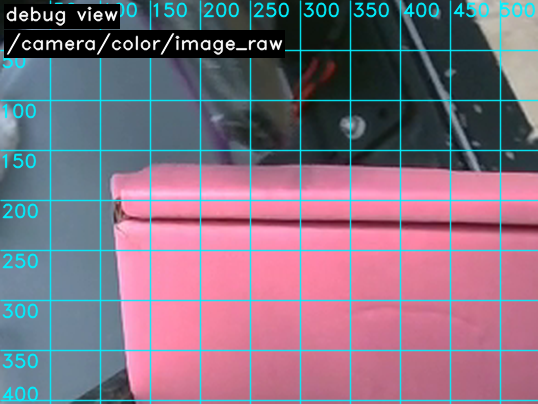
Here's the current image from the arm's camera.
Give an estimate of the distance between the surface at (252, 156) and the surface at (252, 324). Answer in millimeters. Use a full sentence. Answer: The surface at (252, 156) and the surface at (252, 324) sit about 368 mm from each other.
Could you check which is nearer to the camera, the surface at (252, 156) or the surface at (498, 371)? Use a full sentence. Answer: Between the surface at (252, 156) and the surface at (498, 371), the one that comes first in depth is the surface at (498, 371).
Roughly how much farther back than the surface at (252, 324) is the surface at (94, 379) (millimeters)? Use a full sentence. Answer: The distance from the camera to the surface at (94, 379) minus the distance to the surface at (252, 324) comes out to 467 mm.
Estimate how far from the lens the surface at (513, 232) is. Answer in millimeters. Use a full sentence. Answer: The distance between the camera and the surface at (513, 232) comes out to 114 mm.
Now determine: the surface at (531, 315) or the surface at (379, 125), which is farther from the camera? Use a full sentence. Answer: In this photo, of the surface at (531, 315) and the surface at (379, 125), the more distant one is the surface at (379, 125).
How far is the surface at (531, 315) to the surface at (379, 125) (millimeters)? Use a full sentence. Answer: The distance from the surface at (531, 315) to the surface at (379, 125) is 297 mm.
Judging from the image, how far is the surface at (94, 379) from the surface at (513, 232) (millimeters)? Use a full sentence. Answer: The surface at (513, 232) lies at a distance from the surface at (94, 379) of about 526 mm.
